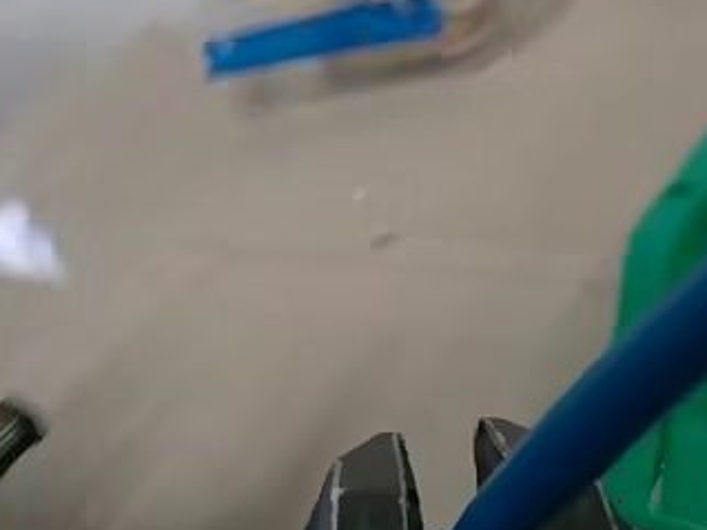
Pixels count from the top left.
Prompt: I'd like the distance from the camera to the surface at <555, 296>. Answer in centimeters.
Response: 30.5 centimeters or so.

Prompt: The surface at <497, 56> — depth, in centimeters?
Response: 51.1 centimeters, roughly.

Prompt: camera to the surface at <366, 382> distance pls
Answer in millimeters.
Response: It's about 303 millimeters away.

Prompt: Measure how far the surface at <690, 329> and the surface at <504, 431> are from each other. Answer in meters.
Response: I'd say 0.031 meters.

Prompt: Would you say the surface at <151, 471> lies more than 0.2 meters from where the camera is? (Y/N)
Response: Y.

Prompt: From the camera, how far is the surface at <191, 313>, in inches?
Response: Roughly 15.4 inches.

